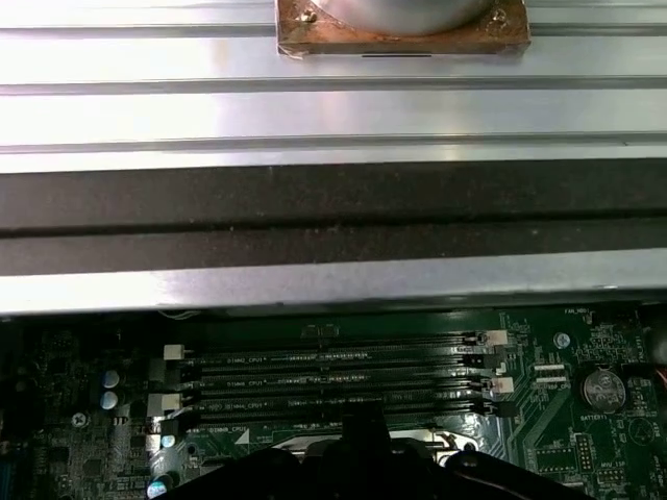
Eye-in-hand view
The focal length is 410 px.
- Give the 3D distance separating the spot at pixel (340,383) and the spot at pixel (462,458). I need it in centimeters.
- About 9.3 centimeters, straight-line.
- Give the 3D distance separating the spot at pixel (78,452) and the spot at pixel (393,130). I need it in centimeters.
- About 22.8 centimeters, straight-line.
- Give the 3D distance separating the spot at pixel (161,427) and the spot at pixel (380,97). I need it in centimeters.
- About 21.0 centimeters, straight-line.
- The spot at pixel (462,458) and the spot at pixel (78,452): which is further from the camera?
- That's the spot at pixel (78,452).
- Could you check if the spot at pixel (340,383) is closer to the camera than 14 centimeters? Return a boolean.
- false
- How far away from the viewer does the spot at pixel (393,130) sit? I need it in centimeters.
- 24.4 centimeters, roughly.
